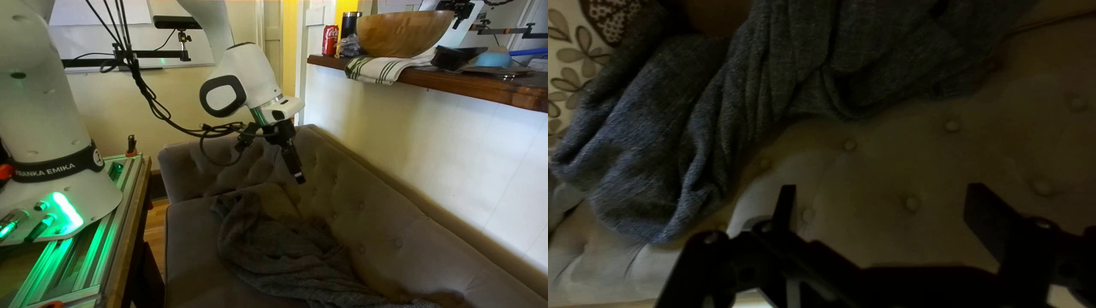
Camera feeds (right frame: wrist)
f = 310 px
Operator: Depth estimate for the blanket @ column 655, row 128, please. Answer in centimeters. Format: JSON
Robot: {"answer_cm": 41.0}
Operator: Let me know the depth of pixel column 621, row 181. Answer in centimeters. Format: JSON
Robot: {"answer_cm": 42.3}
Operator: Find which of pixel column 985, row 182 and pixel column 812, row 130 lies farther from the camera. Format: JSON
Robot: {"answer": "pixel column 812, row 130"}
Operator: I want to know how far pixel column 815, row 148 is from the blanket @ column 655, row 128. Answer in centimeters. Format: JSON
Robot: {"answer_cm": 21.6}
Operator: Where along the depth axis is pixel column 899, row 153, counting from the camera (centimeters)? Format: JSON
Robot: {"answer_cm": 43.5}
